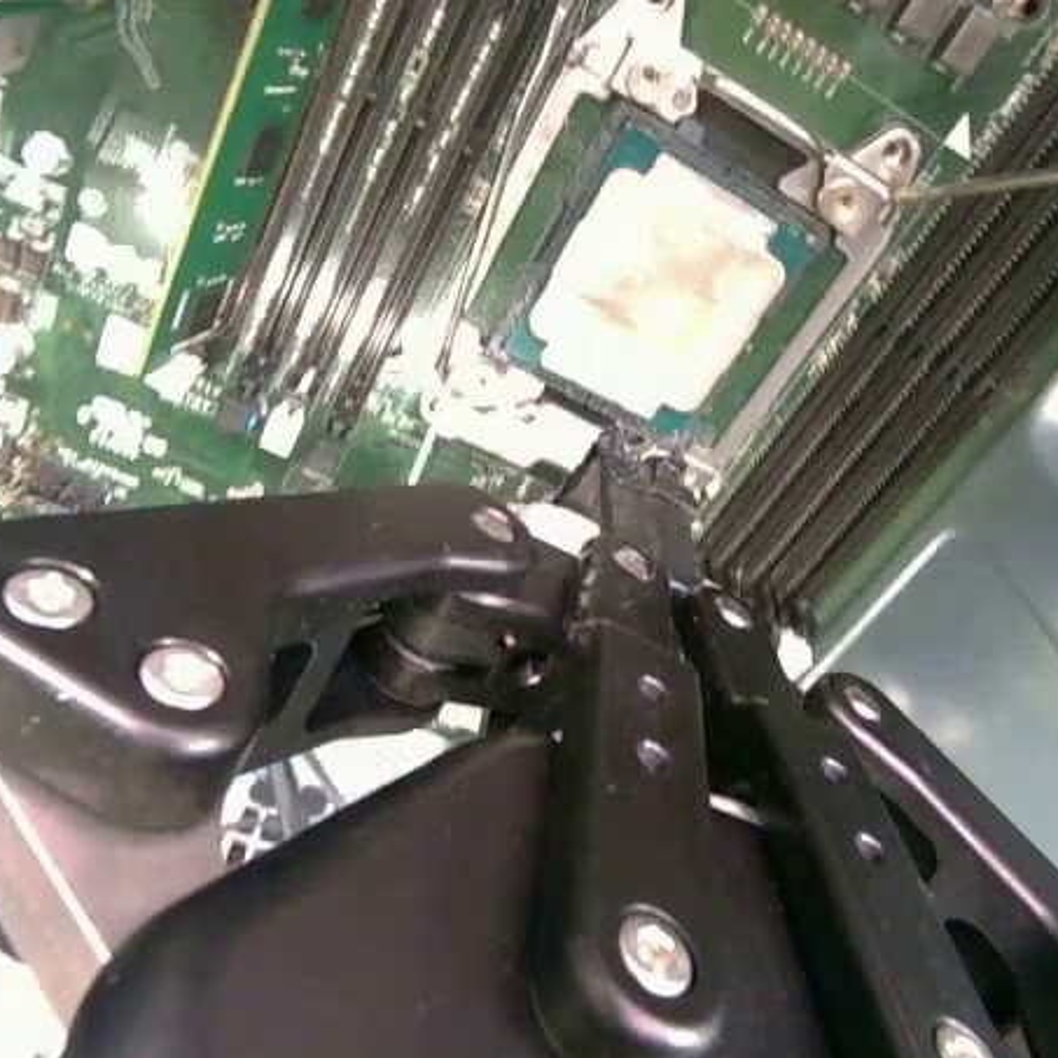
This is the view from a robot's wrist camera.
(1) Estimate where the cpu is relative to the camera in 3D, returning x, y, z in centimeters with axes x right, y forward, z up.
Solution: (2.0, 18.9, 5.8)
